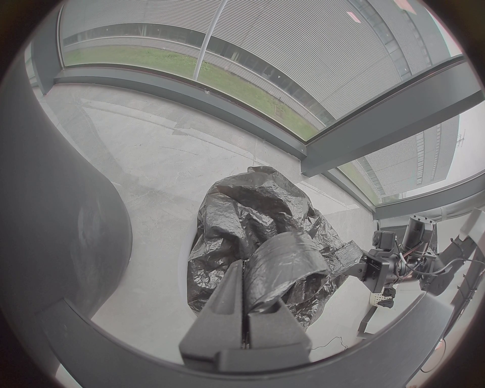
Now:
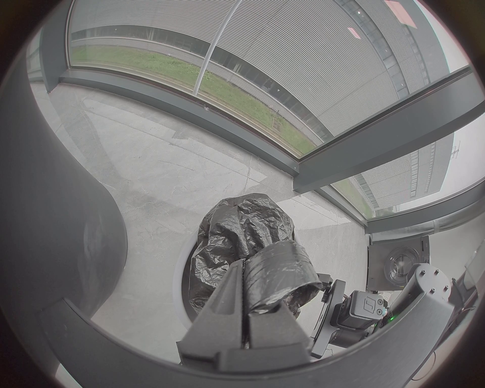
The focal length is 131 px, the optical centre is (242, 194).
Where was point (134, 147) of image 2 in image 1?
[134, 136]
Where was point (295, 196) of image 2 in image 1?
[303, 180]
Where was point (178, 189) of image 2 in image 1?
[182, 174]
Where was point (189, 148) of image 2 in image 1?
[191, 133]
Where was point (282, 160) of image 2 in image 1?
[288, 142]
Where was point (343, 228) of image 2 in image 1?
[352, 214]
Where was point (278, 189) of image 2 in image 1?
[286, 173]
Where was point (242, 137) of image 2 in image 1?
[246, 119]
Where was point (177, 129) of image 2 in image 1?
[178, 114]
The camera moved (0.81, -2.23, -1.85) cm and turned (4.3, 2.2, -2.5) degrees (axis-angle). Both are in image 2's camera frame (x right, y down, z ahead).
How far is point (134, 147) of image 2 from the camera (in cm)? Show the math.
Same point in image 1: (134, 136)
Lens distortion: too large to triangulate
Depth ≈ 31.9 cm
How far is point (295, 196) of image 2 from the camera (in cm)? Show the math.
Same point in image 1: (303, 180)
Lens distortion: small
With the camera's turn undone = (303, 180) rotated by (-4.3, -2.2, 2.5) degrees = (297, 193)
Shift in y = 193 − 196 = -3 px, too small to triangulate
Depth ≈ 62.6 cm
